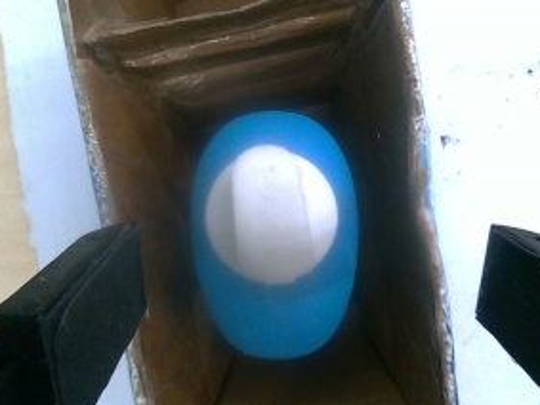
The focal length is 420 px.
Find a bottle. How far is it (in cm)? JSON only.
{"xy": [275, 243], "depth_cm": 9.5}
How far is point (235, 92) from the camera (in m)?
0.217
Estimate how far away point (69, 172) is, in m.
0.303
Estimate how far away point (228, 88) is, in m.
0.209
